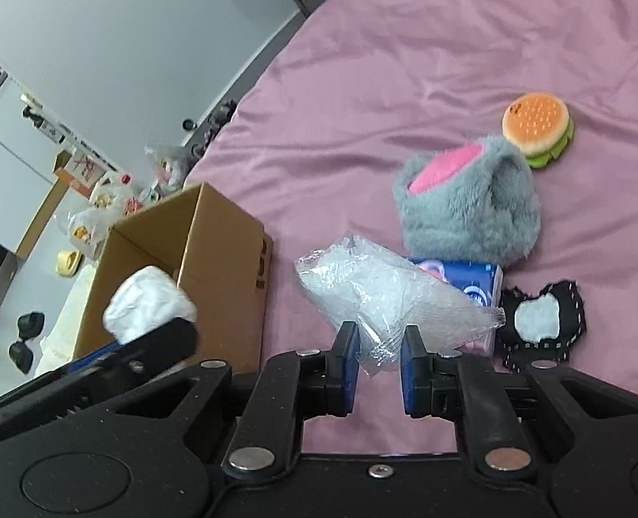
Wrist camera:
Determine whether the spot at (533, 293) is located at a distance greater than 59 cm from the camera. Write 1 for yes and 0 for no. 0
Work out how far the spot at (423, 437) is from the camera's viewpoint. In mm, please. 246 mm
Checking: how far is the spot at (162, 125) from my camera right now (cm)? 141.4 cm
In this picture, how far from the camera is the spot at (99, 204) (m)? 1.438 m
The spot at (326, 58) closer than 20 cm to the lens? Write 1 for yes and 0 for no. 0
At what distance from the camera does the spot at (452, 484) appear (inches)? 2.1 in
